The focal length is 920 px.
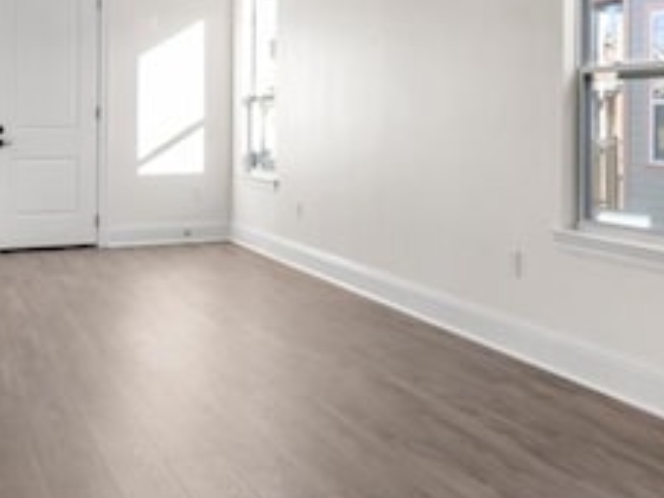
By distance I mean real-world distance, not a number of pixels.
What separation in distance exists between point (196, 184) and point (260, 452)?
17.1 ft

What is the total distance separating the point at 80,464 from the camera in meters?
2.98

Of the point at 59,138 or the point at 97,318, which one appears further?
the point at 59,138

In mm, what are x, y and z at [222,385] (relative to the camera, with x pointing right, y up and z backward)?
(-441, -549, -3838)

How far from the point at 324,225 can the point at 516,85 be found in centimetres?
238

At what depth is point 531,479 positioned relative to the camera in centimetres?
285

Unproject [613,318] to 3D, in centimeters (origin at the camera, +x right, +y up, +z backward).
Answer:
(113, -27, -367)

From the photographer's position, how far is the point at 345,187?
19.6 feet

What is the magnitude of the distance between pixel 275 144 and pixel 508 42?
3162mm

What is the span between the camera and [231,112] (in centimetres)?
808

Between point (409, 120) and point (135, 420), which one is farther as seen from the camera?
point (409, 120)

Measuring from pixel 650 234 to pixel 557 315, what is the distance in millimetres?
624

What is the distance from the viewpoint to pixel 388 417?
343 centimetres

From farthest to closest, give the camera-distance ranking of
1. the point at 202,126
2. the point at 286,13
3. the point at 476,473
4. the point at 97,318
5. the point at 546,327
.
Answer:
the point at 202,126 > the point at 286,13 > the point at 97,318 > the point at 546,327 > the point at 476,473

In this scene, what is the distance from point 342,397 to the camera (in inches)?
145

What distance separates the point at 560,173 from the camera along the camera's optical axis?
3.92 metres

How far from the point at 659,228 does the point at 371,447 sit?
1.40m

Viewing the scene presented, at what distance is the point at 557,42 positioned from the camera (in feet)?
12.7

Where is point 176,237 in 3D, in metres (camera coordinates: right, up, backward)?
(-1.33, 0.12, -7.99)

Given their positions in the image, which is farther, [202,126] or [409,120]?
[202,126]

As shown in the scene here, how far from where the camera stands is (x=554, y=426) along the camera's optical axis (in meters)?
3.32

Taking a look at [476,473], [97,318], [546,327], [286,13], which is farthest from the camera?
[286,13]

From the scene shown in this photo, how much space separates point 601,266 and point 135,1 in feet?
17.1
